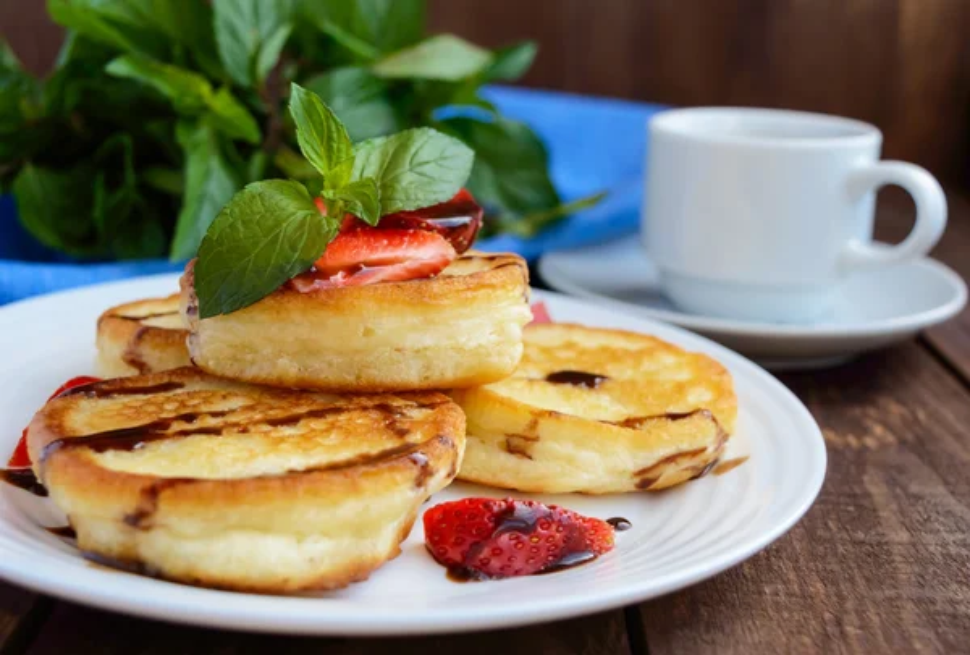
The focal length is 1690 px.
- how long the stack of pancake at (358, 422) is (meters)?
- 0.155 m
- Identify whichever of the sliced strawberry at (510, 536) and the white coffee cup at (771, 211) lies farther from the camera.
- The white coffee cup
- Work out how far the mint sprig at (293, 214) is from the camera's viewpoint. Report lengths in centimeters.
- 37.6 cm
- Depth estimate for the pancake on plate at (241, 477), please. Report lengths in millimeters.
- 336 mm
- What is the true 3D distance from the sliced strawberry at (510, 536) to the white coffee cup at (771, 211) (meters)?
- 0.222 m
